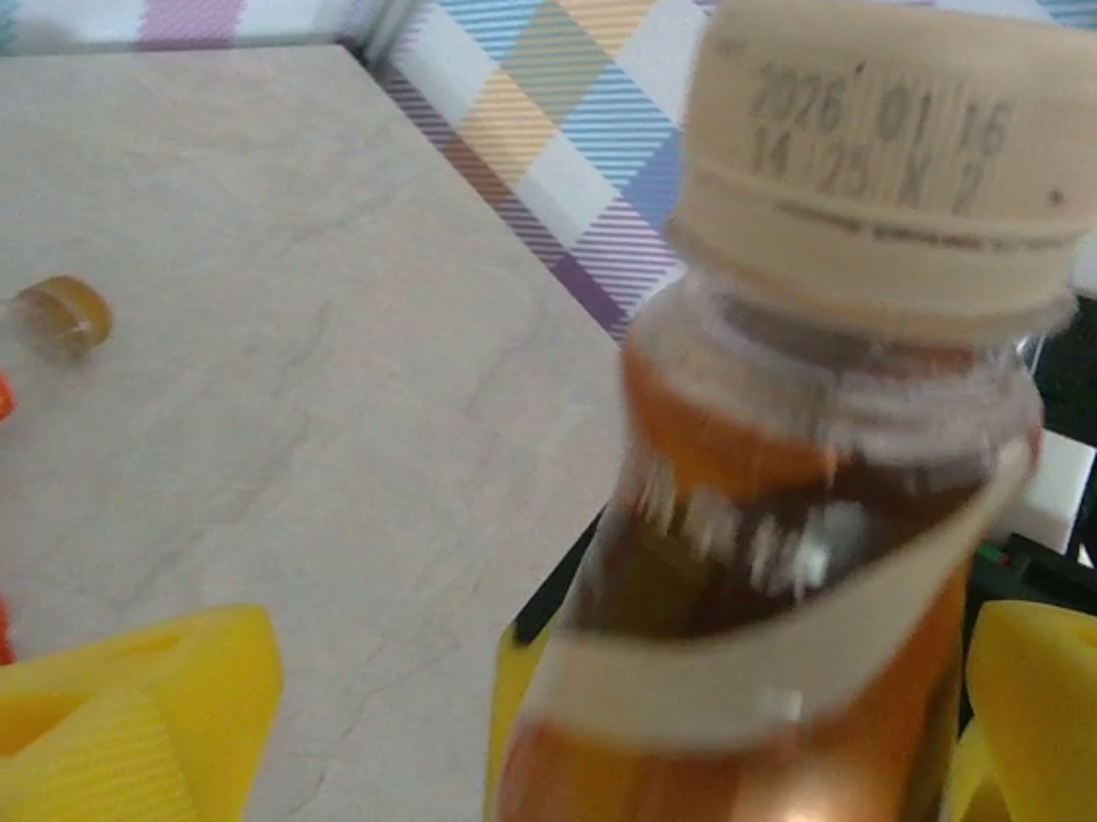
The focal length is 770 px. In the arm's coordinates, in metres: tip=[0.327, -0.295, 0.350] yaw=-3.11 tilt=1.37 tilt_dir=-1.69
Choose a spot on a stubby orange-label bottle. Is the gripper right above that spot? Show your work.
Stubby orange-label bottle: at (899, 169)
Where the gripper would land: below the picture
Error right in the picture ≈ -0.021 m
Error up in the picture ≈ 0.003 m
Picture right, in the arm's axes = (cos(yaw), sin(yaw)) = (cos(-3.11), sin(-3.11)) = (-1.000, -0.032)
Picture up, in the arm's axes = (-sin(yaw), cos(yaw)) = (0.032, -1.000)
Move = error right × picture right + error up × picture up = -0.021 × (-1.000, -0.032) + 0.003 × (0.032, -1.000) = (0.021, -0.002) m
Target = tip + move = (0.327, -0.295) + (0.021, -0.002) = (0.348, -0.297) m
Distance to move = √(0.021² + (-0.002)²) = 0.021 m
Lined up (within 0.02 m)? 0.021 ≥ 0.02, so no
